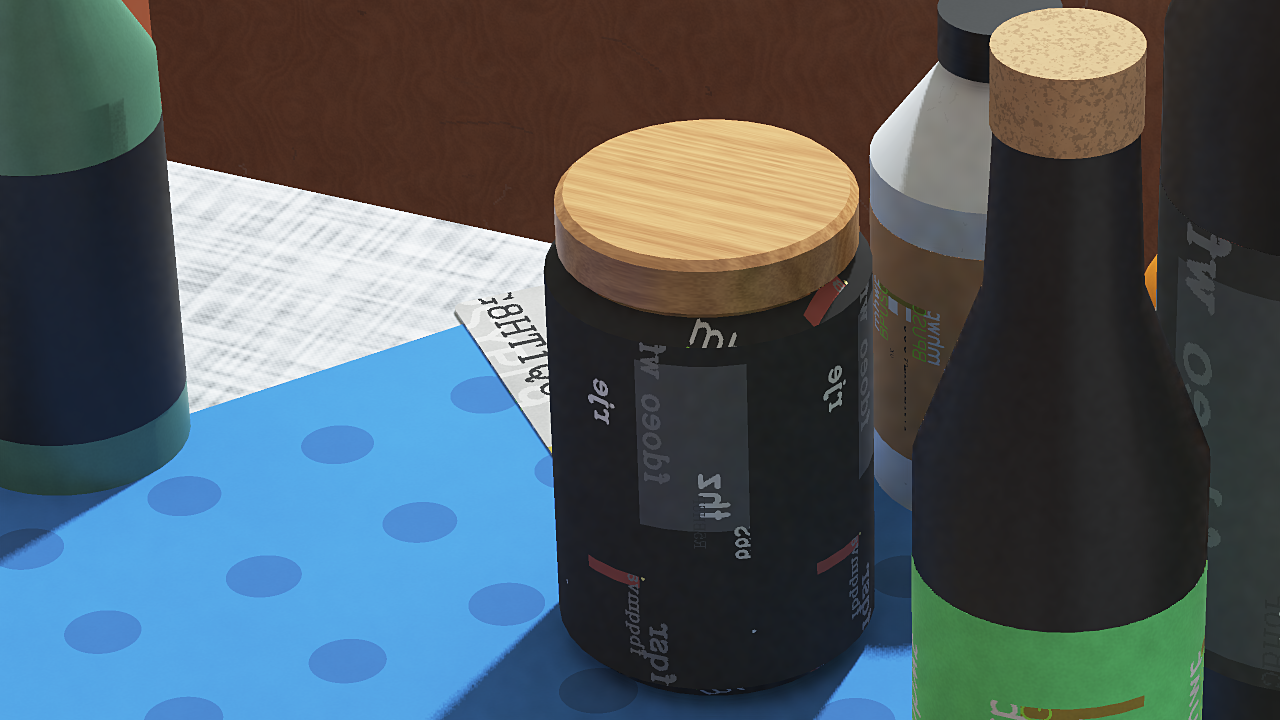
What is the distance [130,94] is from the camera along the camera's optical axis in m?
1.188

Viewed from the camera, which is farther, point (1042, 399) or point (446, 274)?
point (446, 274)

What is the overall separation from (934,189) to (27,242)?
22.3 cm

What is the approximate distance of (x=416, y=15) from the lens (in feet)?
4.954

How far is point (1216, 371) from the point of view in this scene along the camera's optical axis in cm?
104.2

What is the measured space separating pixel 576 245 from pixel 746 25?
14.45 inches

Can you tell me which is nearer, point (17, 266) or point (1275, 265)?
point (1275, 265)

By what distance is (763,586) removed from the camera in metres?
1.127

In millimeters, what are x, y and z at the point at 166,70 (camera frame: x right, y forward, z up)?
(-153, 1566, 93)

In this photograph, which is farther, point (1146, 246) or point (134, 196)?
point (1146, 246)

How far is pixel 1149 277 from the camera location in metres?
1.199

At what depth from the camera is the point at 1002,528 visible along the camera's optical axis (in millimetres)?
955

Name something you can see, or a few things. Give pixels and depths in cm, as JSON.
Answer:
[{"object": "jar", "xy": [711, 406], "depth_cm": 109.9}]

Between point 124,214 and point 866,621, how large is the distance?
0.210 metres

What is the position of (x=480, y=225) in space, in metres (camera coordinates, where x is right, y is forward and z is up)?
(-0.051, 1.540, 0.043)

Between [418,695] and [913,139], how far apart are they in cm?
17.9

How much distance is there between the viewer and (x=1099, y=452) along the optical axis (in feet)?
3.115

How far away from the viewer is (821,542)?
3.705 feet
